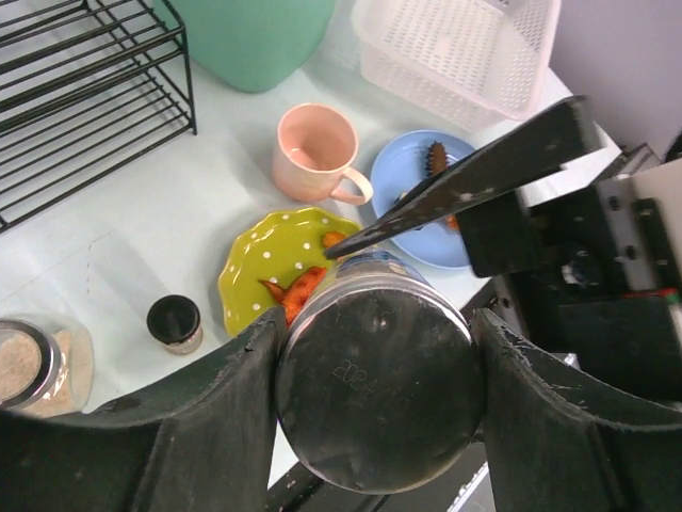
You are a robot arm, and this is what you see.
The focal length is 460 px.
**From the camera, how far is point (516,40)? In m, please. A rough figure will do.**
Around 0.71 m.

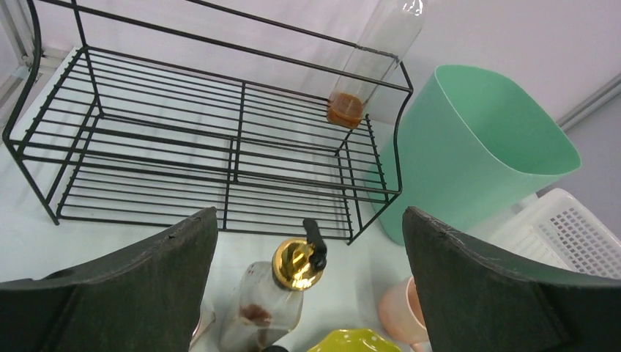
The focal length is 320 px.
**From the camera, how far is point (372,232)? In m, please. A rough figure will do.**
Around 0.57 m.

